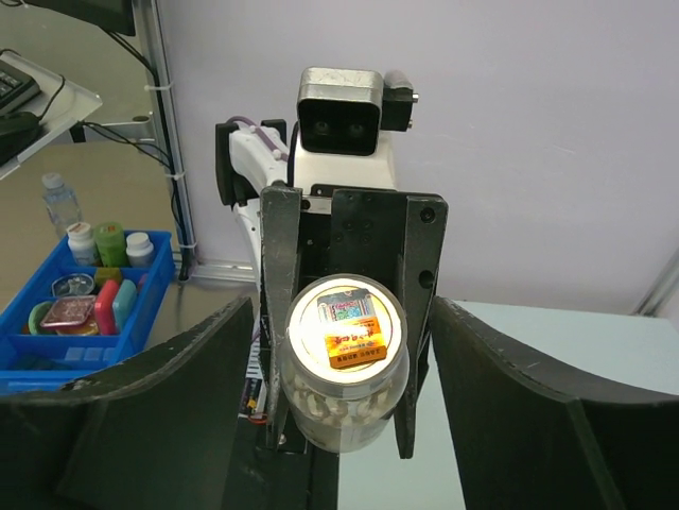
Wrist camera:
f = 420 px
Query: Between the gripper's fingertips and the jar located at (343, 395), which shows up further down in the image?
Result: The jar located at (343, 395).
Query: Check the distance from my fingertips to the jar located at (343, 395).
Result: About 0.031 metres.
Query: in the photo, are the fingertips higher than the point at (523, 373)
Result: Yes.
